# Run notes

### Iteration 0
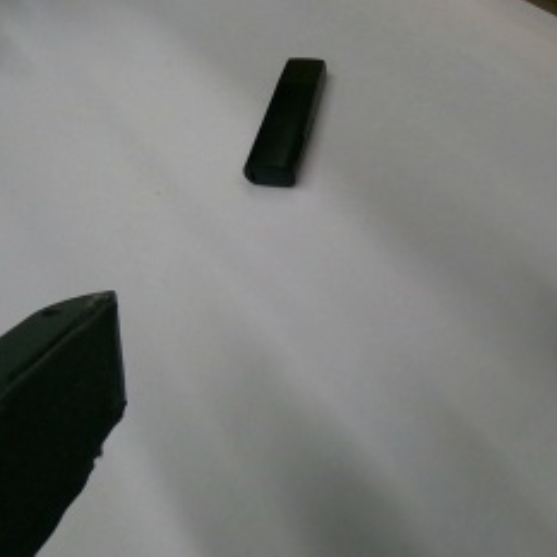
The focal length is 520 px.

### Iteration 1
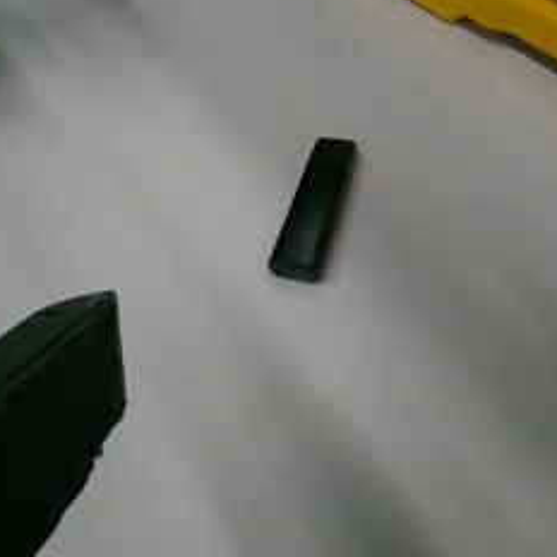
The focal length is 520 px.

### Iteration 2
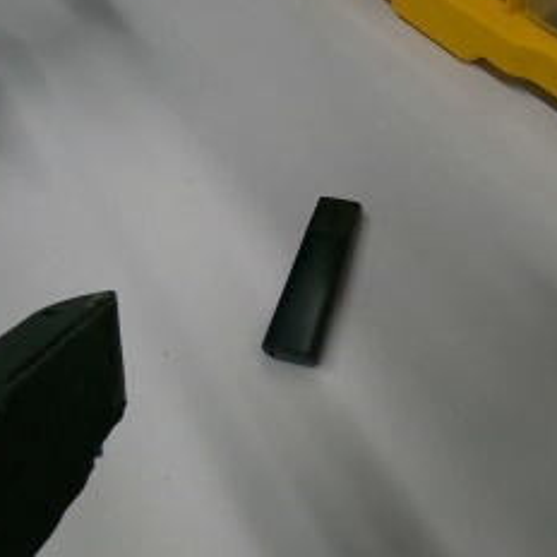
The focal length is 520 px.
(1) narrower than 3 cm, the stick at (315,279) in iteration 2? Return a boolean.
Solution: true
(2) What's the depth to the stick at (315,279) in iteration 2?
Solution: I'd say 17.0 cm.
